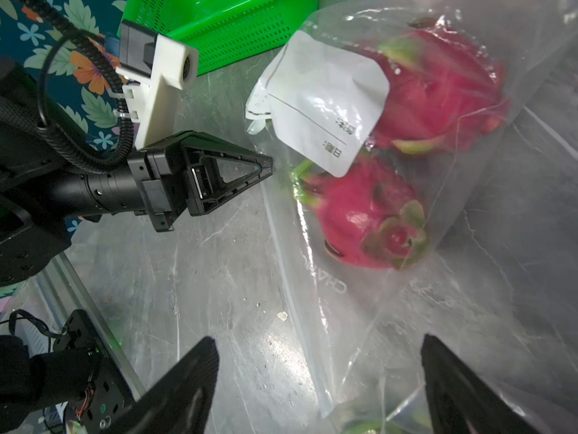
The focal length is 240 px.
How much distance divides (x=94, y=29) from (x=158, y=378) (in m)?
0.588

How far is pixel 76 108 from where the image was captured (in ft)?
1.735

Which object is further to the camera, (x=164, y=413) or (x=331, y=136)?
(x=331, y=136)

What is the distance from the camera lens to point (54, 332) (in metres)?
0.485

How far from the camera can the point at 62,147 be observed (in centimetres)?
18.8

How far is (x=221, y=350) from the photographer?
1.046ft

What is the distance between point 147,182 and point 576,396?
1.191 feet

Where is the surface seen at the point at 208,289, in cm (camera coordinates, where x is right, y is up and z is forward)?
(-10.9, -9.4, 35.2)

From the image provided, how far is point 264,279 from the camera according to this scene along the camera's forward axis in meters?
0.315

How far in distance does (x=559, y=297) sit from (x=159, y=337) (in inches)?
18.09

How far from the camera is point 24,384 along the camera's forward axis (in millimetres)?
325

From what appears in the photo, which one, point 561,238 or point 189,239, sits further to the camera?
point 189,239

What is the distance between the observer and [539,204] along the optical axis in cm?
20.1

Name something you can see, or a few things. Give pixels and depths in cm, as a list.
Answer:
- white label [322,101]: 17.4 cm

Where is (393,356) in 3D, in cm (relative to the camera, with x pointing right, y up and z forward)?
(10.2, -12.6, 22.9)

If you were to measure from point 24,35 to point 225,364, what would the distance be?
0.591 metres

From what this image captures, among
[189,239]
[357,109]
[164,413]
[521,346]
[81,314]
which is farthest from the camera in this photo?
[81,314]

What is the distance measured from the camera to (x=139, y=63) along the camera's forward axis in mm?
186
